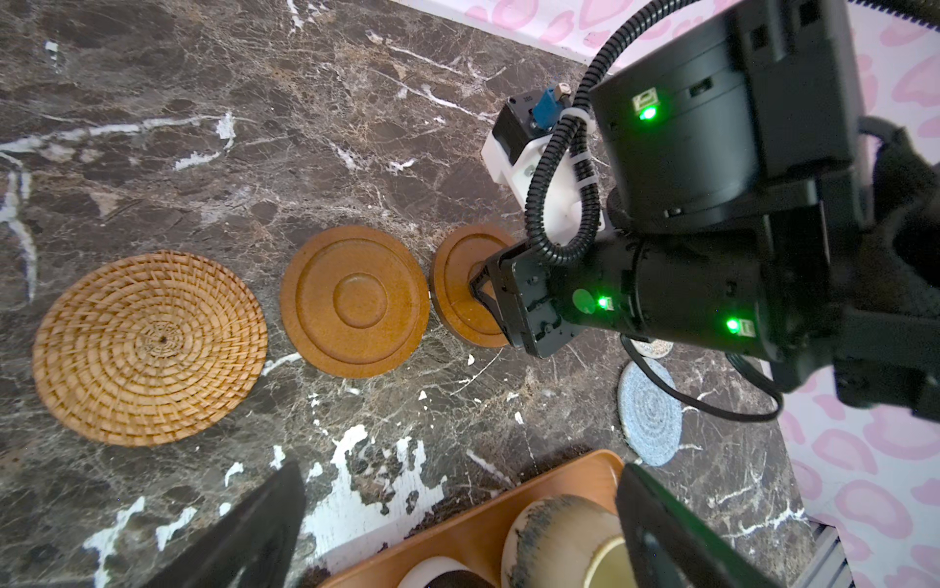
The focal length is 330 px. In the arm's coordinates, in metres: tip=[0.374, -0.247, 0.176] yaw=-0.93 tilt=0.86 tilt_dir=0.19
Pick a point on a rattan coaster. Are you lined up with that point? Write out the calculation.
Rattan coaster: at (150, 348)
Going straight down, the gripper lands at: (349, 432)
Offset right in the image ≈ -0.118 m
Offset up in the image ≈ 0.049 m
Image right, in the arm's axes = (cos(yaw), sin(yaw)) = (cos(-0.93), sin(-0.93)) = (0.598, -0.802)
Image up, in the arm's axes = (-sin(yaw), cos(yaw)) = (0.802, 0.598)
Move = offset right × image right + offset up × image up = -0.118 × (0.598, -0.802) + 0.049 × (0.802, 0.598) = (-0.031, 0.124) m
Goal = tip + move = (0.374, -0.247) + (-0.031, 0.124) = (0.343, -0.123) m
Distance to move = √((-0.031)² + 0.124²) = 0.128 m
Lined up (within 0.02 m)? 0.128 ≥ 0.02, so no
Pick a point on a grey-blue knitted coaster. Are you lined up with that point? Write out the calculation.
Grey-blue knitted coaster: at (649, 410)
Going straight down, the gripper lands at: (349, 432)
Offset right in the image ≈ 0.324 m
Offset up in the image ≈ 0.005 m
Image right, in the arm's axes = (cos(yaw), sin(yaw)) = (cos(-0.93), sin(-0.93)) = (0.598, -0.802)
Image up, in the arm's axes = (-sin(yaw), cos(yaw)) = (0.802, 0.598)
Move = offset right × image right + offset up × image up = 0.324 × (0.598, -0.802) + 0.005 × (0.802, 0.598) = (0.198, -0.257) m
Goal = tip + move = (0.374, -0.247) + (0.198, -0.257) = (0.572, -0.504) m
Distance to move = √(0.198² + (-0.257)²) = 0.324 m
Lined up (within 0.02 m)? 0.324 ≥ 0.02, so no
